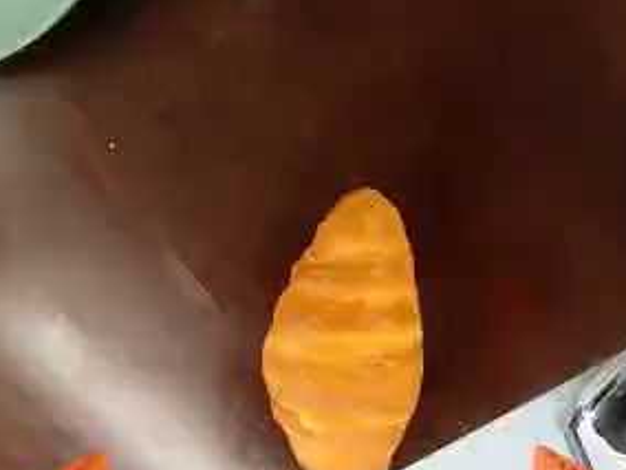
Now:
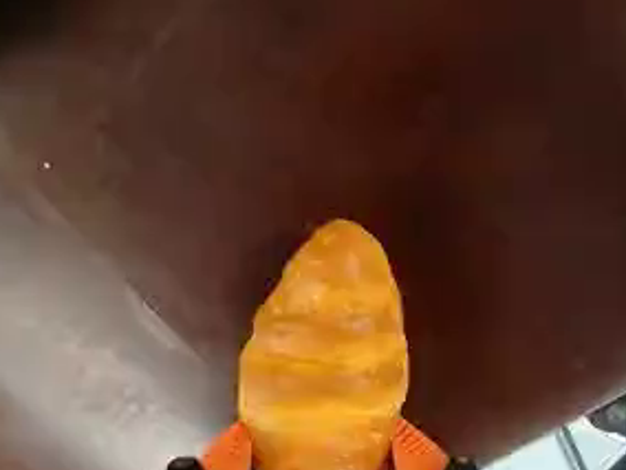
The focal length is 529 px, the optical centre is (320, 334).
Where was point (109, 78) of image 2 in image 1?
[167, 73]
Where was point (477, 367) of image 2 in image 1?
[473, 334]
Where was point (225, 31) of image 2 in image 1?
[266, 36]
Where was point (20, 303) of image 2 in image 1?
[78, 266]
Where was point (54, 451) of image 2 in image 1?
[95, 403]
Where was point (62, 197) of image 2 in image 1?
[121, 174]
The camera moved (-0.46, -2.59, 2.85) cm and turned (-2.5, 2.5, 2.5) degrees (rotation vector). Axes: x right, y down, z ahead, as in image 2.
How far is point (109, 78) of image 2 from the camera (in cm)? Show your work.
Match in image 1: (167, 73)
Lens distortion: small
With the camera's turn undone = (167, 73) rotated by (2.5, -2.5, -2.5) degrees = (126, 47)
Disparity in y = 47 - 78 = -31 px
Pixels from centre = 47 - 334 = -287 px
Depth = (focal length * move down - pixels from centre * move ahead) / disparity = (529 * (-2.59) - (-287) * 2.85) / (-31) = (-1370.11 - (-817.95)) / (-31) = -552.16 / (-31) = 17.8 cm
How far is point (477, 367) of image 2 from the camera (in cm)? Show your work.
Match in image 1: (473, 334)
Lens distortion: small
With the camera's turn undone = (473, 334) rotated by (2.5, -2.5, -2.5) degrees = (448, 305)
Disparity in y = 305 - 367 = -62 px
Pixels from centre = 305 - 334 = -29 px
Depth = (focal length * move down - pixels from centre * move ahead) / disparity = (529 * (-2.59) - (-29) * 2.85) / (-62) = (-1370.11 - (-82.65)) / (-62) = -1287.46 / (-62) = 20.8 cm
